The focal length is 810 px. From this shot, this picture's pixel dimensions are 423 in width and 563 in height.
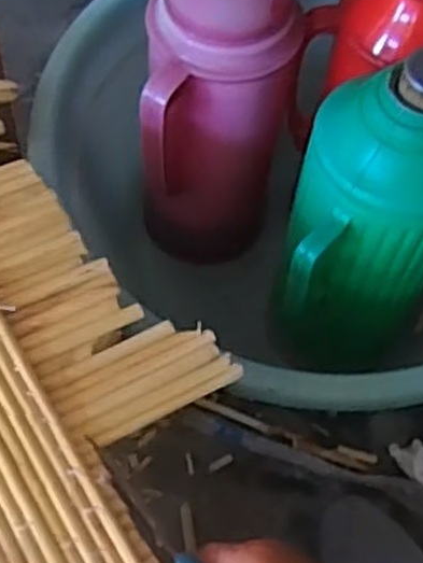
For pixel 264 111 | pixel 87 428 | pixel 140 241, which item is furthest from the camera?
pixel 140 241

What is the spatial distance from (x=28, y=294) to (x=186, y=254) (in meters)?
0.377

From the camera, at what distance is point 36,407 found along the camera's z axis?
442mm

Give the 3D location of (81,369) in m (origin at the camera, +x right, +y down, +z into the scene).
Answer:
(-0.075, 0.051, 0.463)

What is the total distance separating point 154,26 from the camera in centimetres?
62.3

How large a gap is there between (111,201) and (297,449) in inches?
11.73

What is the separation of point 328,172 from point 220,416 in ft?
0.962

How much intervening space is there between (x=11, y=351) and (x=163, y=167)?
26.5 centimetres

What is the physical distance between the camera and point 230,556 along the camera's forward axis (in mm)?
398

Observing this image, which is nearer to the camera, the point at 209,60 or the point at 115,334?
the point at 115,334

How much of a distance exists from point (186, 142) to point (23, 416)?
0.312 meters

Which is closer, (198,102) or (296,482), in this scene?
(198,102)

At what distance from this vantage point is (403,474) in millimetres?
738

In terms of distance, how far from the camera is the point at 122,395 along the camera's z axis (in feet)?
1.502

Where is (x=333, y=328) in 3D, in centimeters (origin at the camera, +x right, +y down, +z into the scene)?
(10.6, 4.2, 71.8)

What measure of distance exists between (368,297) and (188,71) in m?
0.225

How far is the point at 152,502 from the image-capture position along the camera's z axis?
725mm

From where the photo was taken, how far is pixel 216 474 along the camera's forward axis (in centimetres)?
74.1

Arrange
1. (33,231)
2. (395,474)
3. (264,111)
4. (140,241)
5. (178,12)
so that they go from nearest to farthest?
(33,231) < (178,12) < (264,111) < (395,474) < (140,241)

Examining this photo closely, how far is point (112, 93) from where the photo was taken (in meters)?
0.768

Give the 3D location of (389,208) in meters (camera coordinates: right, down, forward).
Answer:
(0.120, -0.049, 0.560)

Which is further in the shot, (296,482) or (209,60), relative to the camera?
(296,482)

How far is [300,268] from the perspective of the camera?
1.902ft
